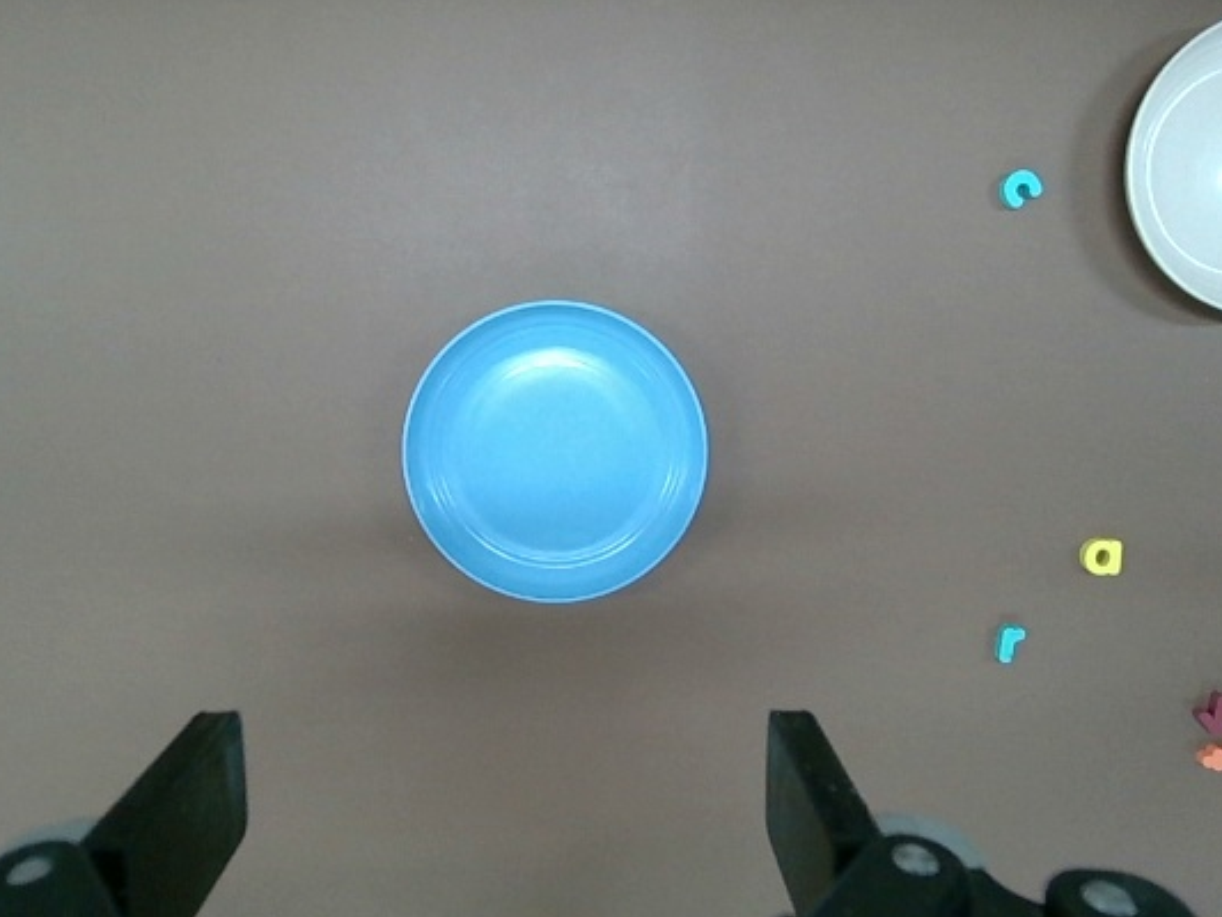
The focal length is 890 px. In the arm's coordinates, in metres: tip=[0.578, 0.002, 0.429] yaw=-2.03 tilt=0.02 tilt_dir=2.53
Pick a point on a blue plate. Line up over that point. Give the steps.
Blue plate: pixel (551, 448)
Going straight down, the gripper lands at: (551, 421)
Offset right in the picture ≈ -0.001 m
Offset up in the picture ≈ -0.017 m
Picture right, in the arm's axes = (cos(yaw), sin(yaw)) = (cos(-2.03), sin(-2.03)) = (-0.443, -0.896)
Picture up, in the arm's axes = (-sin(yaw), cos(yaw)) = (0.896, -0.443)
Move = offset right × picture right + offset up × picture up = -0.001 × (-0.443, -0.896) + (-0.017) × (0.896, -0.443) = (-0.015, 0.008) m
New position = tip + move = (0.578, 0.002) + (-0.015, 0.008) = (0.563, 0.010) m
Distance to move = √((-0.015)² + 0.008²) = 0.017 m
Lined up before the move (within 0.02 m)? 0.017 < 0.02, so yes
